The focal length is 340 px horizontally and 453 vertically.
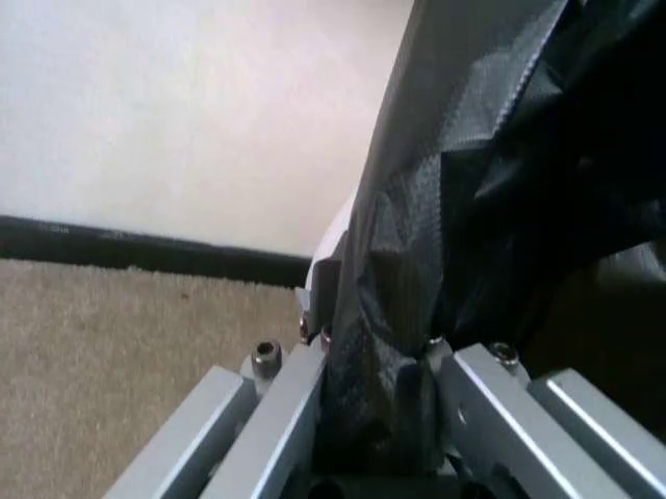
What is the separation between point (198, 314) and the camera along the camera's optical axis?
1.564ft

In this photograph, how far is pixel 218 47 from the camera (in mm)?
342

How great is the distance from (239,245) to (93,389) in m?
0.220

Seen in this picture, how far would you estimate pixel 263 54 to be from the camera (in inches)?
13.97

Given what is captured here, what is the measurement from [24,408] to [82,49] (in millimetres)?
284

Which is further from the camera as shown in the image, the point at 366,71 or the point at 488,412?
the point at 366,71

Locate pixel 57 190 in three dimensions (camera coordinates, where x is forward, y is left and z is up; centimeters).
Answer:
(39.7, 32.5, 5.5)

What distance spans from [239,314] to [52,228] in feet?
0.815

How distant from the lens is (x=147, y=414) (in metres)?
0.389

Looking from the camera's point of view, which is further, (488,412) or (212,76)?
(212,76)

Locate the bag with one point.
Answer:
(416, 259)

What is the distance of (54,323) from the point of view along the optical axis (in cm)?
40.6

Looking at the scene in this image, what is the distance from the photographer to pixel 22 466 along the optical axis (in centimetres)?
32.8

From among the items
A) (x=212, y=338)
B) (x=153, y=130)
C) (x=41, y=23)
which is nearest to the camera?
(x=41, y=23)

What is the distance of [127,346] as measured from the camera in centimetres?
42.1

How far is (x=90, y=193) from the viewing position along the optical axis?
0.407 meters

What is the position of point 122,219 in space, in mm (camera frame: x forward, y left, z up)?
(437, 272, 32)

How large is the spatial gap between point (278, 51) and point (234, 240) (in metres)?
0.218
